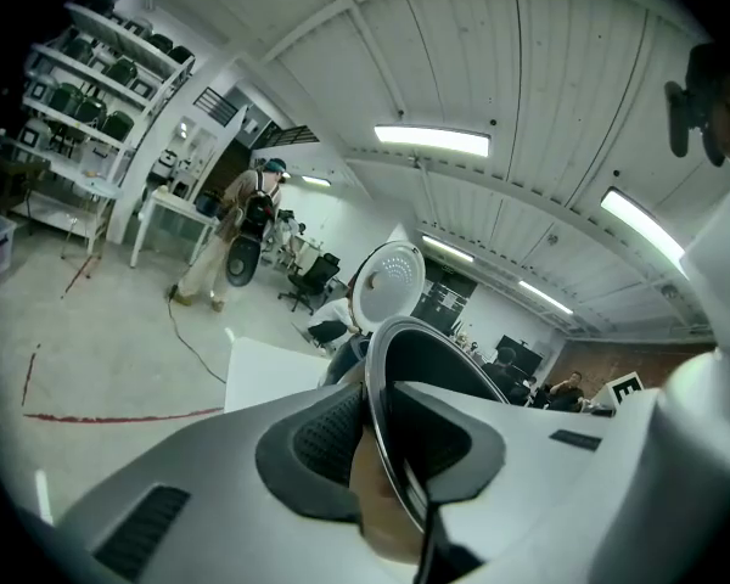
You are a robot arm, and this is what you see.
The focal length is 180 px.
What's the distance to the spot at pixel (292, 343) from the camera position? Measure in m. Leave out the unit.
1.967
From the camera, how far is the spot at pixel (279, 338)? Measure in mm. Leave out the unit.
1916
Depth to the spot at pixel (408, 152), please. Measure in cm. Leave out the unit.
217.2
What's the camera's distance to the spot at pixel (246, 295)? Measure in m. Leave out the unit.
2.311
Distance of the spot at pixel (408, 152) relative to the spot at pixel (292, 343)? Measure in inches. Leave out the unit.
114.7
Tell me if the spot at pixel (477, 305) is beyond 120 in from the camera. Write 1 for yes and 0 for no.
1
